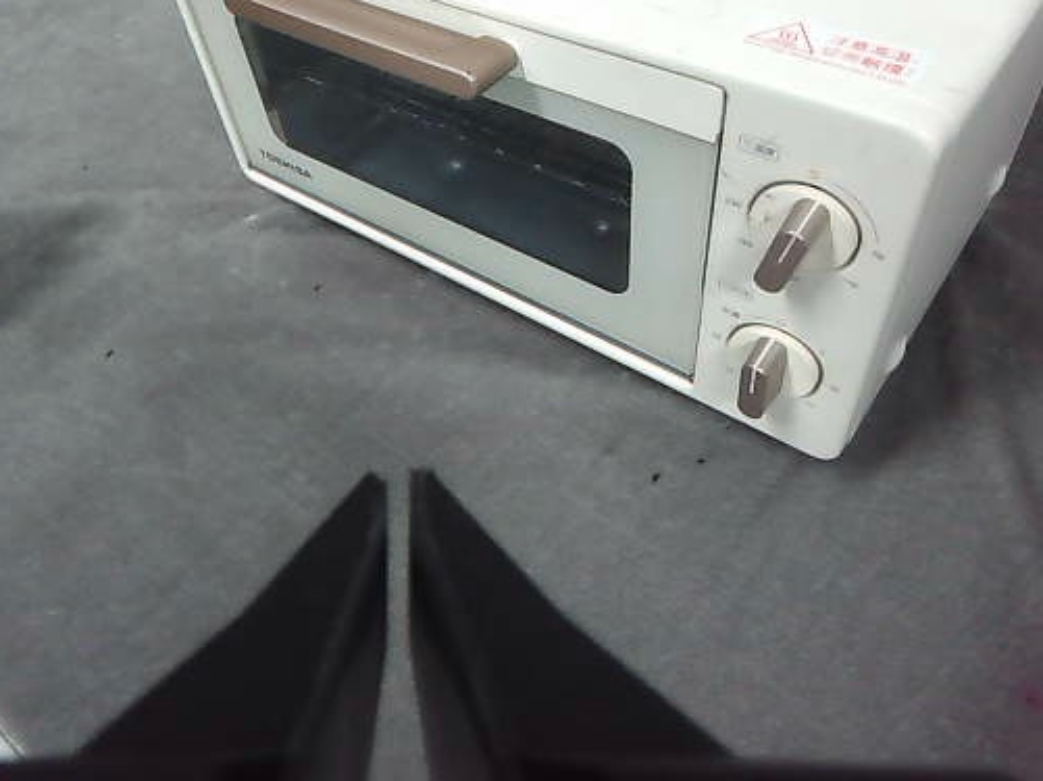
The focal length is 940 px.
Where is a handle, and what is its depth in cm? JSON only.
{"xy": [456, 63], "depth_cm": 34.3}
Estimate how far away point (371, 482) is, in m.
0.120
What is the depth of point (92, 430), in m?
0.497
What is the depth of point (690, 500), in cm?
41.8
